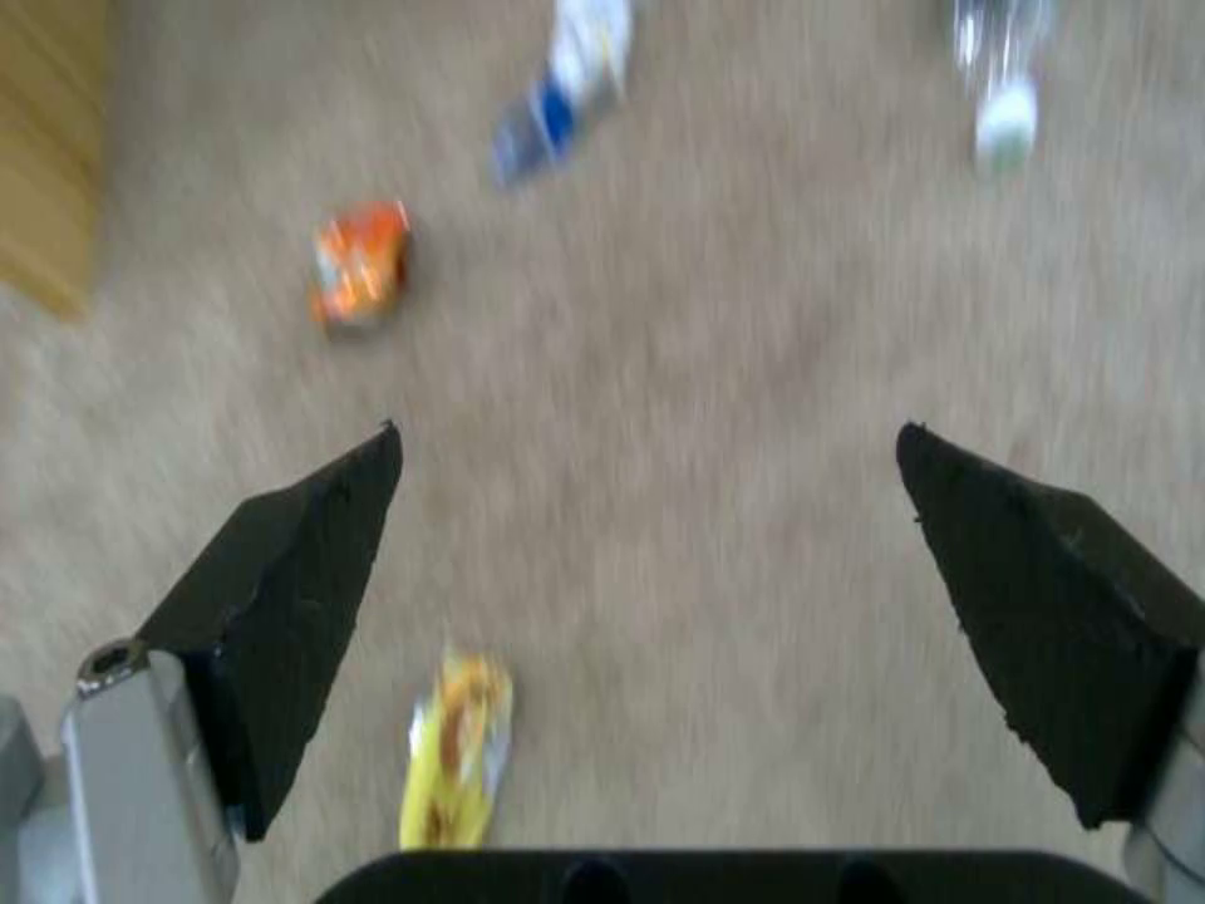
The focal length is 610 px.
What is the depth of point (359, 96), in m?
0.54
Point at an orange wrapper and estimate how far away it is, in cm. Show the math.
Pixel: (362, 263)
Endpoints: (315, 259), (407, 266)
Size in pixels = √((407 - 315)² + (266 - 259)²) = 92 px
Physical size ≈ 6.6 cm
Distance = focal length · physical size / size in pixels = 610 · 6.6 / 92 = 43.8 cm
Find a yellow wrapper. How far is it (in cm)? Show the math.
Pixel: (458, 753)
Endpoints: (409, 745), (507, 763)
Size in pixels = √((507 - 409)² + (763 - 745)²) = 100 px
Physical size ≈ 5.2 cm
Distance = focal length · physical size / size in pixels = 610 · 5.2 / 100 = 31.7 cm
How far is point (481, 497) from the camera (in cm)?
38.5
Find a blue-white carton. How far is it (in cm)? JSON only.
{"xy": [560, 106], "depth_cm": 43.9}
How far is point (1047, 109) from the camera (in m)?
0.38
